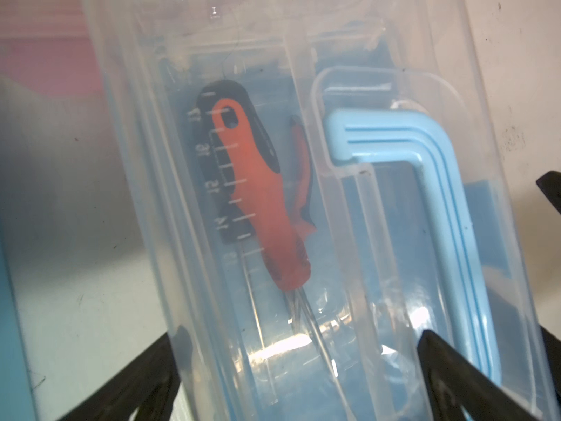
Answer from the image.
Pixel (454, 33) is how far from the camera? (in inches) Pixel (454, 33) sits about 9.5 in away.
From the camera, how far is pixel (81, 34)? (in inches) It's 7.0 in away.
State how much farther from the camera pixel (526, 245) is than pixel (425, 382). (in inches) Approximately 6.4 in.
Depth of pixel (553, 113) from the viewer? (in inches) The camera is 10.4 in from pixel (553, 113).
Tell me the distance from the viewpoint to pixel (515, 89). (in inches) 10.0 in, roughly.
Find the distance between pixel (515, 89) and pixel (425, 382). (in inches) Somewhere around 13.4 in.
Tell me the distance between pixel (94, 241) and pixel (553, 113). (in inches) Around 19.6 in, point to point.
